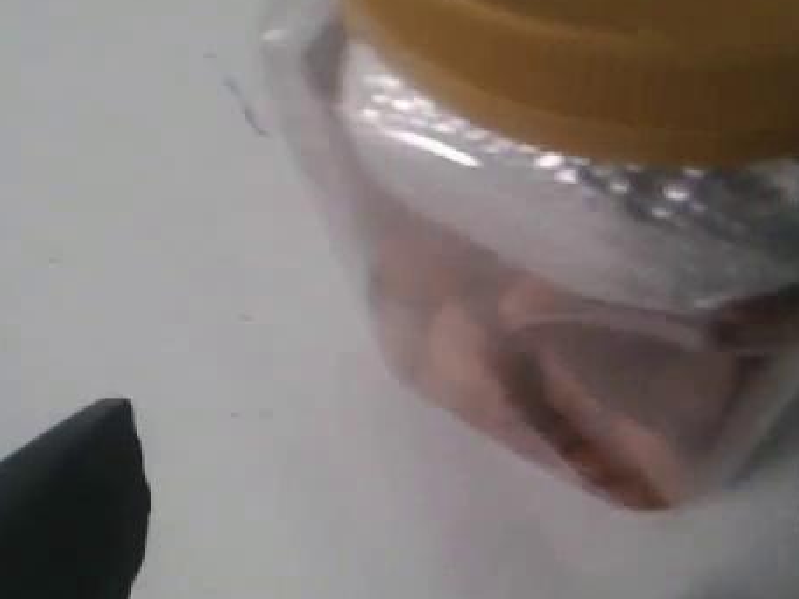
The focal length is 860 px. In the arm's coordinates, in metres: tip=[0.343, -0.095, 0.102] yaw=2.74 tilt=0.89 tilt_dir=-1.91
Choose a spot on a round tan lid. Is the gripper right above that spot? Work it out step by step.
Round tan lid: at (647, 6)
Going straight down, the gripper lands at: (503, 568)
Gap right in the image: about 0.018 m
Gap up in the image: about 0.021 m
Image right, in the arm's axes = (cos(yaw), sin(yaw)) = (cos(2.74), sin(2.74)) = (-0.920, 0.391)
Image up, in the arm's axes = (-sin(yaw), cos(yaw)) = (-0.391, -0.920)
Move = gap right * image right + gap up * image up = 0.018 * (-0.920, 0.391) + 0.021 * (-0.391, -0.920) = (-0.025, -0.012) m
Goal = tip + move = (0.343, -0.095) + (-0.025, -0.012) = (0.318, -0.107) m
Length of the move = sqrt((-0.025)^2 + (-0.012)^2) = 0.028 m
Lined up (within 0.02 m)? 0.028 >= 0.02, so no
